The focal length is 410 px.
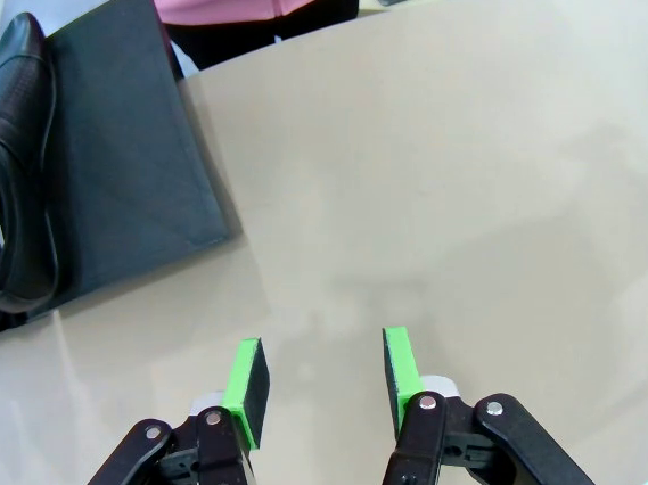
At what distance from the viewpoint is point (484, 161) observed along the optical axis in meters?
0.373

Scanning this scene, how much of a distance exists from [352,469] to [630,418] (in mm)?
288

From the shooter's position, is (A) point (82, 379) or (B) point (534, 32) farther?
(B) point (534, 32)

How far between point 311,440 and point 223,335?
12.1 centimetres

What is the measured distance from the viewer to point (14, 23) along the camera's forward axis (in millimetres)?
270

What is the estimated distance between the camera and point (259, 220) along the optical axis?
37.5 centimetres

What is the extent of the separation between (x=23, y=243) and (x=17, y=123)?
9.3 centimetres

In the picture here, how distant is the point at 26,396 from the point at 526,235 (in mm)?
548

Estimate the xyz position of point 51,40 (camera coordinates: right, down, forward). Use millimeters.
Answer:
(-259, -192, 299)

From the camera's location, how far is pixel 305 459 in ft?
1.077

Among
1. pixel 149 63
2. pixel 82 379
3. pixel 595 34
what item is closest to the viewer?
pixel 149 63

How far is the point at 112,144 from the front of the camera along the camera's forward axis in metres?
0.306

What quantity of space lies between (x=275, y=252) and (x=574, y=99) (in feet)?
1.191

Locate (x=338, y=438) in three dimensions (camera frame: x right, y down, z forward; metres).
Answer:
(0.013, 0.170, 0.331)

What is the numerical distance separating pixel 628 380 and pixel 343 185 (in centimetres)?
35.1

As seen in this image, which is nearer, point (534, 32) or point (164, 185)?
point (164, 185)

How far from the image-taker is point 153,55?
30.3 cm

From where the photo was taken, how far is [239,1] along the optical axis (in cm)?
50.3

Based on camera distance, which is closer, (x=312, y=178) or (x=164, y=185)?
(x=164, y=185)

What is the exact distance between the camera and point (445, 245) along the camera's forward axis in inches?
14.16

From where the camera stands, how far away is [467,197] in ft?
1.205

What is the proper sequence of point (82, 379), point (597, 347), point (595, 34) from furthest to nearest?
1. point (595, 34)
2. point (82, 379)
3. point (597, 347)

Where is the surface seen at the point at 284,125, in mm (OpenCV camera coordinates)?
(-39, -114, 393)
